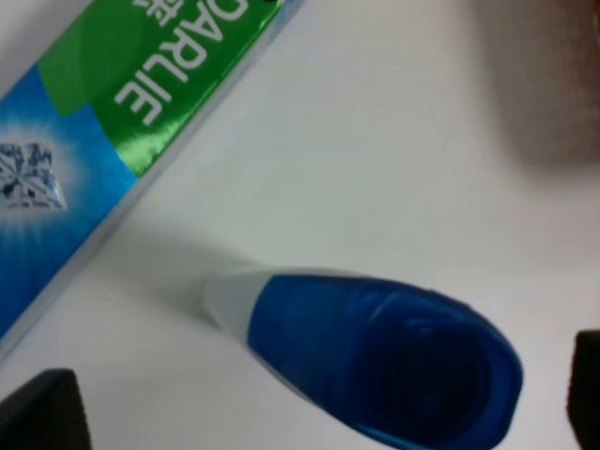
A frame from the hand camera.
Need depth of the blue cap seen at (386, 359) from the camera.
Relative to the camera, the blue cap seen at (386, 359) sits at a depth of 11.2 cm.
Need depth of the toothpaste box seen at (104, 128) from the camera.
Relative to the camera, the toothpaste box seen at (104, 128) sits at a depth of 22.1 cm.
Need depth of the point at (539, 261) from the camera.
Relative to the camera, the point at (539, 261) sits at a depth of 30.9 cm.
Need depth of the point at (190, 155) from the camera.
Relative to the camera, the point at (190, 155) sits at a depth of 26.7 cm.
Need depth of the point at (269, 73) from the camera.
Relative to the camera, the point at (269, 73) sits at a depth of 28.0 cm.
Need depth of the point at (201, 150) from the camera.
Relative to the camera, the point at (201, 150) sits at a depth of 26.9 cm.
